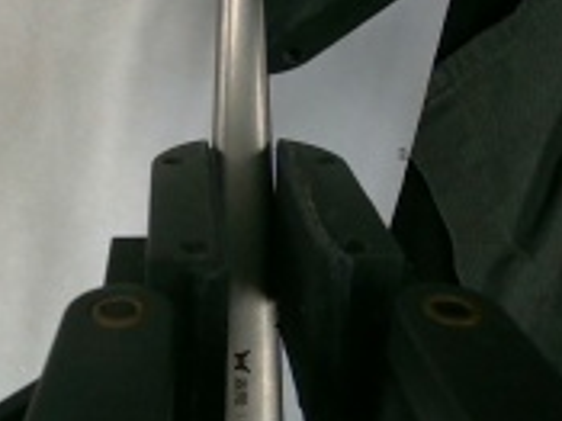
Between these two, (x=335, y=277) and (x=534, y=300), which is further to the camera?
(x=534, y=300)

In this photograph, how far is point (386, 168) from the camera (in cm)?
17.9

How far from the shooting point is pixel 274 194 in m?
0.09

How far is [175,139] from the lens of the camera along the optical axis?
0.518ft

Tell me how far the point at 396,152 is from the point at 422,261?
0.234ft

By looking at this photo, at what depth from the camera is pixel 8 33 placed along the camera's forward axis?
14.2 cm

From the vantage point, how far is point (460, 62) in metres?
0.24

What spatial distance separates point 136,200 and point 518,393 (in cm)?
11.2

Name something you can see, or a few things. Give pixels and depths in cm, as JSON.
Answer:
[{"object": "slim metal utensil handle", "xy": [245, 88], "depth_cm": 9.2}]

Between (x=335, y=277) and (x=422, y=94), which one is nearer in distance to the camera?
(x=335, y=277)

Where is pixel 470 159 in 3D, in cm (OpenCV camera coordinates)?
(6.2, -1.8, 24.3)

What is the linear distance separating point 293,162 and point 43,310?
87 mm

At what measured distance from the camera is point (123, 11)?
0.494 ft

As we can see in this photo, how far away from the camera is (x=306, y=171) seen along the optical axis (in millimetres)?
86

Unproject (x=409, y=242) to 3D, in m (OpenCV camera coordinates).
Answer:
(0.041, 0.010, 0.238)

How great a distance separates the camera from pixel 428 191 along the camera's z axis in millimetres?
237

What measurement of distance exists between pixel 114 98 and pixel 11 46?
0.99 inches
